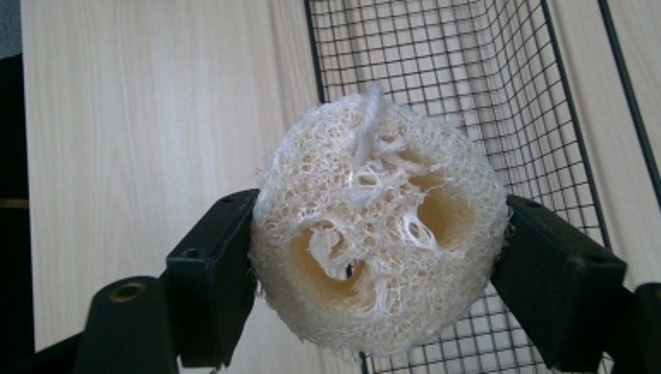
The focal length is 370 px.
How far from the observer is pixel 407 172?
72 millimetres

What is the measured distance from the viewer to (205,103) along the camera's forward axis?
0.999 feet

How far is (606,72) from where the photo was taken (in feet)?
0.970

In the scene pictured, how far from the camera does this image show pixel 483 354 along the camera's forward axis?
0.882ft

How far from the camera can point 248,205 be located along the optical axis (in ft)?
0.277

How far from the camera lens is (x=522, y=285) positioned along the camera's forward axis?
7.7cm

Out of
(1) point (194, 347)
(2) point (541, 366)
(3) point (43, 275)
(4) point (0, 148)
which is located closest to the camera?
(1) point (194, 347)

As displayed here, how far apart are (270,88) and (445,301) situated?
0.263 meters

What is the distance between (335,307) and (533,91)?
0.953 feet

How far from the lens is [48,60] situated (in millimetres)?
315

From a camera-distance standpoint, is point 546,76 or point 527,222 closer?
point 527,222

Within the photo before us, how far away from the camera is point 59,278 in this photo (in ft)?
0.941

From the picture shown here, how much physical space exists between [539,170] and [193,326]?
29.0 cm

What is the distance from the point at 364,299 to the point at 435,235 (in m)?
0.019

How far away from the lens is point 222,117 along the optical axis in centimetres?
30.2

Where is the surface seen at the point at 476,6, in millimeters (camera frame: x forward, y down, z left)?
(308, -152, -122)

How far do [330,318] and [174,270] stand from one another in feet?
0.101

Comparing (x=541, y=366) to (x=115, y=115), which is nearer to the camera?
(x=541, y=366)

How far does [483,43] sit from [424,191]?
281mm

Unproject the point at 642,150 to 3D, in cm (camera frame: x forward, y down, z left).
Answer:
(28.6, -2.9, -24.6)

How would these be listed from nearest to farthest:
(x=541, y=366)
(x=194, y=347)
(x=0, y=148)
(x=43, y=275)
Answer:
1. (x=194, y=347)
2. (x=541, y=366)
3. (x=43, y=275)
4. (x=0, y=148)

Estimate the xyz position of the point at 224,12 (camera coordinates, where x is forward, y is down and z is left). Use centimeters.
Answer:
(31.6, -14.7, 9.0)

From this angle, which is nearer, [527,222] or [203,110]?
[527,222]
